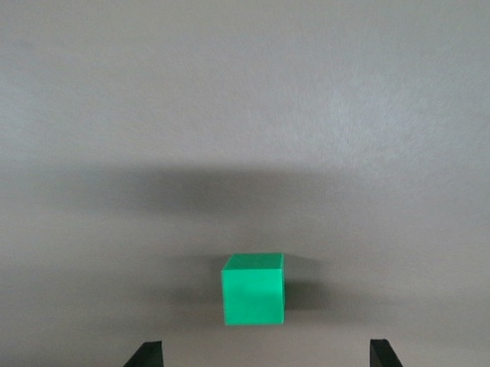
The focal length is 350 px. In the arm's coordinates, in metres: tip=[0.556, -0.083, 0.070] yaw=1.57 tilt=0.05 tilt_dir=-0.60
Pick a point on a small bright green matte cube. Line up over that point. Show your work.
Small bright green matte cube: pixel (252, 276)
Where the gripper would land: (272, 310)
Error right in the picture ≈ -0.011 m
Error up in the picture ≈ 0.021 m
Picture right, in the arm's axes = (cos(yaw), sin(yaw)) = (cos(1.57), sin(1.57)) = (0.001, 1.000)
Picture up, in the arm's axes = (-sin(yaw), cos(yaw)) = (-1.000, 0.001)
Move = error right × picture right + error up × picture up = -0.011 × (0.001, 1.000) + 0.021 × (-1.000, 0.001) = (-0.021, -0.011) m
Target = tip + move = (0.556, -0.083) + (-0.021, -0.011) = (0.535, -0.094) m
Length of the move = √((-0.021)² + (-0.011)²) = 0.024 m
Lined up already (within 0.02 m)? 0.024 ≥ 0.02, so no
